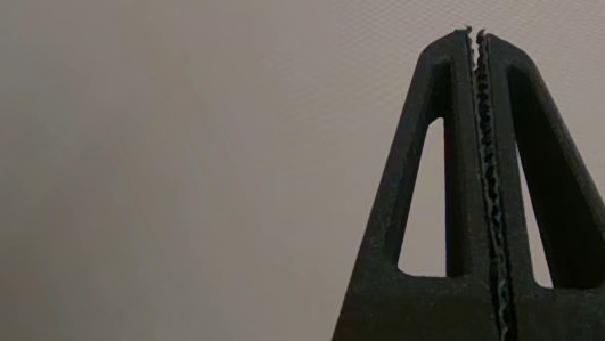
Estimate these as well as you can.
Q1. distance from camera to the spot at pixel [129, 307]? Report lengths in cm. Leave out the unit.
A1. 68.6

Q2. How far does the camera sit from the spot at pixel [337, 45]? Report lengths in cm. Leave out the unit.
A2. 43.0

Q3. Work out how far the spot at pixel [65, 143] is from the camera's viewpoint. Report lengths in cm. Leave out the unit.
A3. 52.1

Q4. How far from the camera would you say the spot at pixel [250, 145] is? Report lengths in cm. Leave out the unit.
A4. 50.6

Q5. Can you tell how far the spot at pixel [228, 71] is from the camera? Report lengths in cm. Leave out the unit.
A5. 45.5

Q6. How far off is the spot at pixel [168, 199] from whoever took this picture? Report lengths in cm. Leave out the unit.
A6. 55.9

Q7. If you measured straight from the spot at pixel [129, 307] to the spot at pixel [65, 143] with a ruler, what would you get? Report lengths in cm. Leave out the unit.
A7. 21.5

